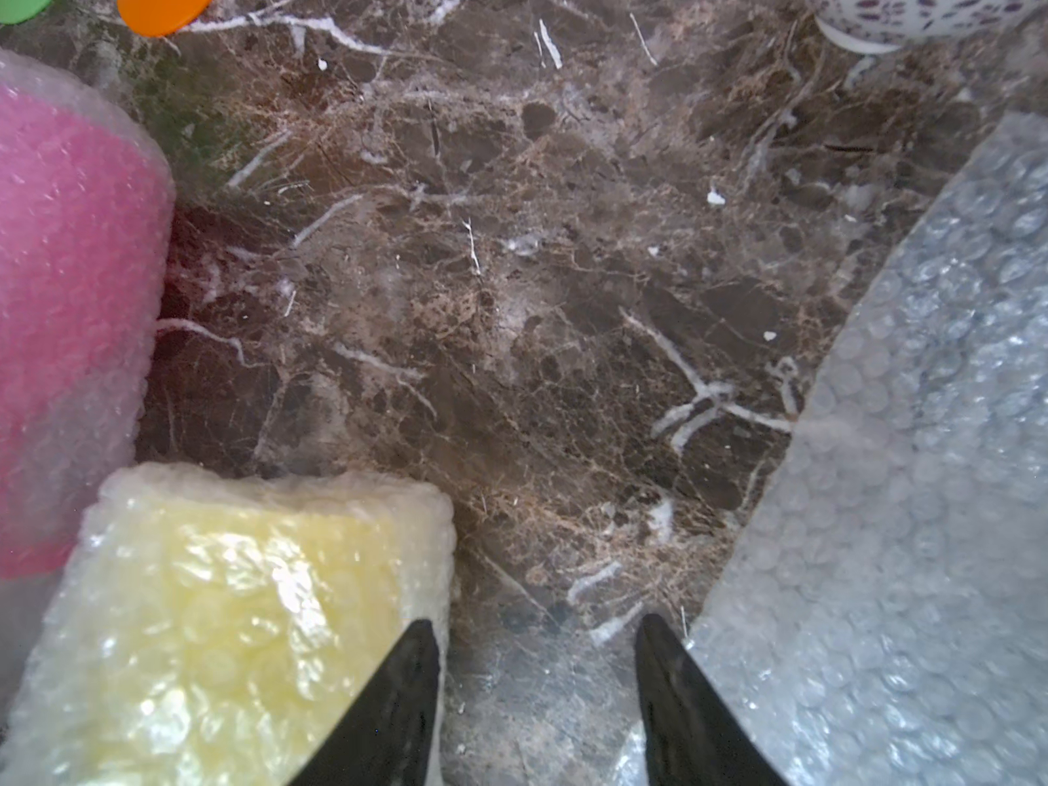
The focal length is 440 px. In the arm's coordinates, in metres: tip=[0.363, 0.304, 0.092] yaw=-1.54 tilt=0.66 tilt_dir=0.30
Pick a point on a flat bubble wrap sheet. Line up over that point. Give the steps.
Flat bubble wrap sheet: at (997, 477)
Where the gripper would land: (579, 566)
Gap right in the picture ≈ 0.139 m
Gap up in the picture ≈ 0.034 m
Picture right, in the arm's axes = (cos(yaw), sin(yaw)) = (cos(-1.54), sin(-1.54)) = (0.031, -1.000)
Picture up, in the arm's axes = (-sin(yaw), cos(yaw)) = (1.000, 0.031)
Move = gap right × picture right + gap up × picture up = 0.139 × (0.031, -1.000) + 0.034 × (1.000, 0.031) = (0.038, -0.138) m
New position = tip + move = (0.363, 0.304) + (0.038, -0.138) = (0.401, 0.166) m
Distance to move = √(0.038² + (-0.138)²) = 0.143 m
Lined up already (within 0.02 m)? 0.143 ≥ 0.02, so no
